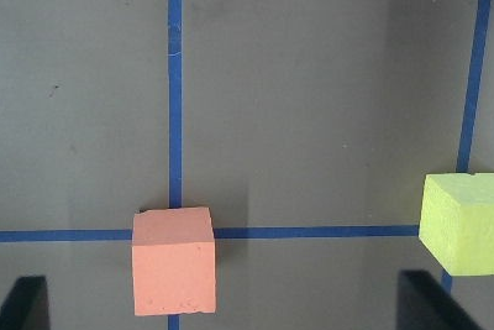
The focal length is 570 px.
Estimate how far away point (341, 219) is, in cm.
48.3
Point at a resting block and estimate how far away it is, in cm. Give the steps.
Pixel: (479, 220)
Edges: (480, 173), (480, 275)
Span in the image = 275 − 173 = 102 px
Physical span ≈ 8.0 cm
Distance from the camera = focal length × physical span ÷ span in the image = 570 × 8.0 ÷ 102 = 44.7 cm
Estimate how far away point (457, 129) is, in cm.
46.5
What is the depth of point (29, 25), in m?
0.438
